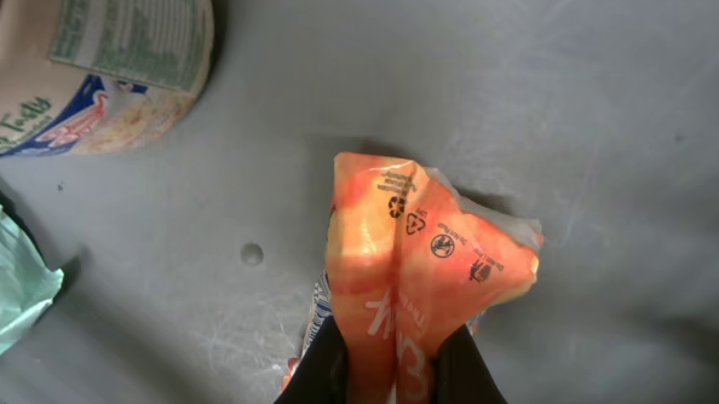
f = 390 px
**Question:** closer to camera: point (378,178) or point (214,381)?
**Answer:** Point (378,178)

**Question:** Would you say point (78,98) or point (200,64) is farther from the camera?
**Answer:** Point (200,64)

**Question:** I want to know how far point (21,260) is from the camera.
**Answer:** 116 millimeters

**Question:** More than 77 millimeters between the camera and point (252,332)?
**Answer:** Yes

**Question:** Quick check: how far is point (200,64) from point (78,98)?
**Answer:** 36 millimeters

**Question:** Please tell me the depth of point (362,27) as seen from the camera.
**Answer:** 103 millimeters

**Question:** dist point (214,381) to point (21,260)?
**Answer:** 67 millimeters

